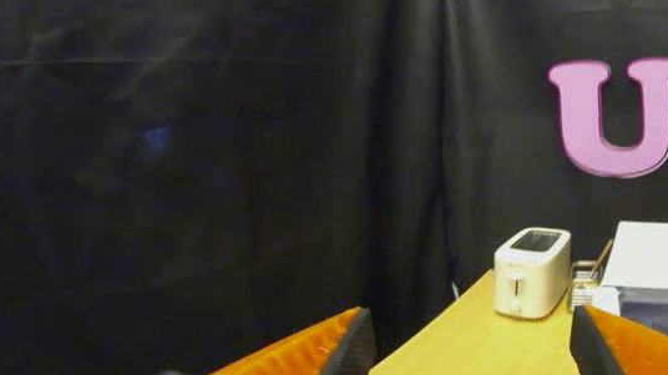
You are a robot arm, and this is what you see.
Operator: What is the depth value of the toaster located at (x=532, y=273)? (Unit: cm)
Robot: The toaster located at (x=532, y=273) sits about 64.7cm away.
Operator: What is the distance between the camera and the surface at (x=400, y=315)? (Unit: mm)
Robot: About 1025mm from the camera.
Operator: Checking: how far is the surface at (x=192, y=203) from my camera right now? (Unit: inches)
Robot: Roughly 24.2in from the viewpoint.
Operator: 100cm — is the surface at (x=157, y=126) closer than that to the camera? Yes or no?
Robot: yes
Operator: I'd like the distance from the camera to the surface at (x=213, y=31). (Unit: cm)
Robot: Roughly 59.3cm.
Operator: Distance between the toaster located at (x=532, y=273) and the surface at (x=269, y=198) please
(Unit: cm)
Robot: Close to 49.6cm.
